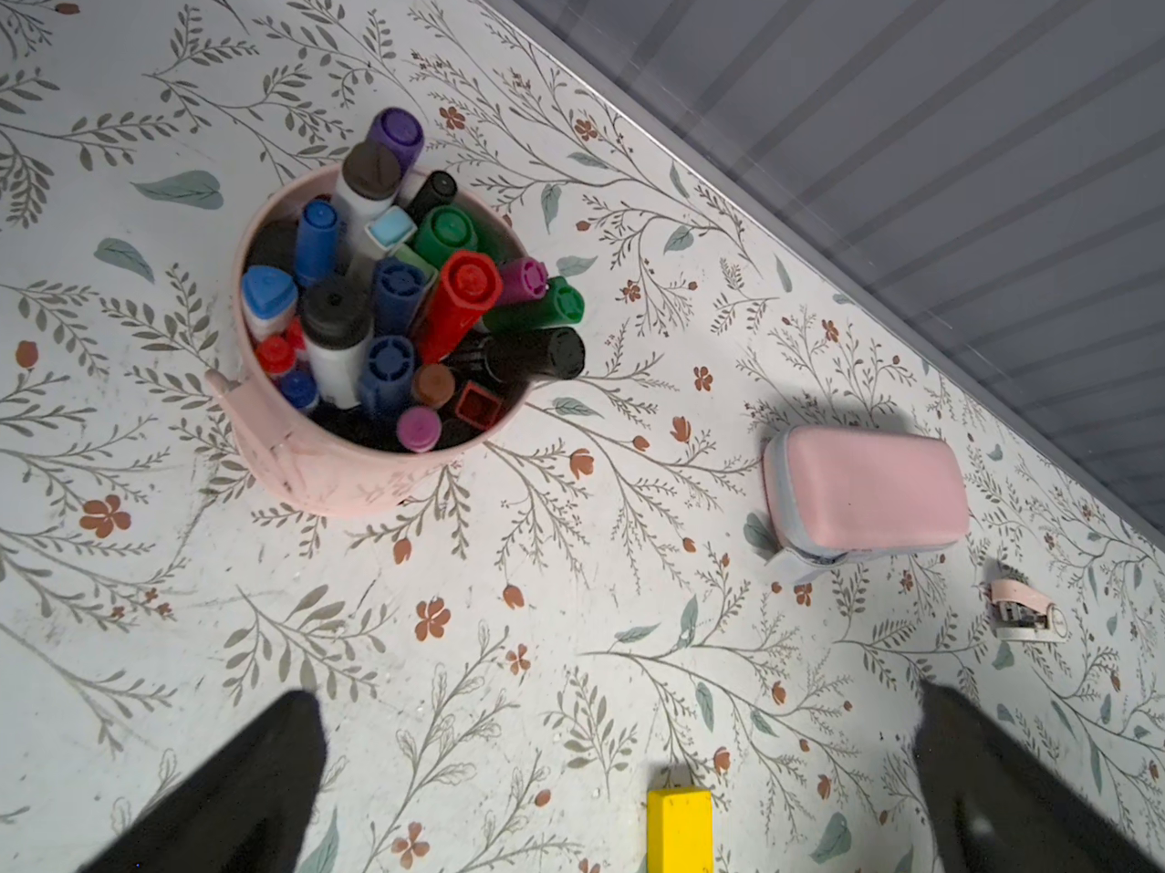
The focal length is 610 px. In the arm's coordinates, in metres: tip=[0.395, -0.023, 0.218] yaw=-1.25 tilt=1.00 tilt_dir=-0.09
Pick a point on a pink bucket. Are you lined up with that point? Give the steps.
Pink bucket: pixel (308, 452)
Where the gripper would land, going straight down: (359, 683)
Error right in the picture ~ -0.041 m
Error up in the picture ~ 0.060 m
Picture right, in the arm's axes = (cos(yaw), sin(yaw)) = (cos(-1.25), sin(-1.25)) = (0.315, -0.949)
Picture up, in the arm's axes = (-sin(yaw), cos(yaw)) = (0.949, 0.315)
Move = error right * picture right + error up * picture up = -0.041 * (0.315, -0.949) + 0.060 * (0.949, 0.315) = (0.044, 0.058) m
Goal = tip + move = (0.395, -0.023) + (0.044, 0.058) = (0.439, 0.035) m
Distance to move = sqrt(0.044**2 + 0.058**2) = 0.073 m
Lined up (within 0.02 m)? 0.073 >= 0.02, so no
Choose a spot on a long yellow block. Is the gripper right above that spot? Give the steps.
Long yellow block: pixel (680, 810)
Where the gripper would land, going straight down: (359, 683)
Error right in the picture ~ 0.148 m
Error up in the picture ~ -0.053 m
Picture right, in the arm's axes = (cos(yaw), sin(yaw)) = (cos(-1.25), sin(-1.25)) = (0.315, -0.949)
Picture up, in the arm's axes = (-sin(yaw), cos(yaw)) = (0.949, 0.315)
Move = error right * picture right + error up * picture up = 0.148 * (0.315, -0.949) + (-0.053) * (0.949, 0.315) = (-0.004, -0.157) m
Goal = tip + move = (0.395, -0.023) + (-0.004, -0.157) = (0.391, -0.180) m
Distance to move = sqrt((-0.004)**2 + (-0.157)**2) = 0.157 m
Lined up (within 0.02 m)? 0.157 >= 0.02, so no
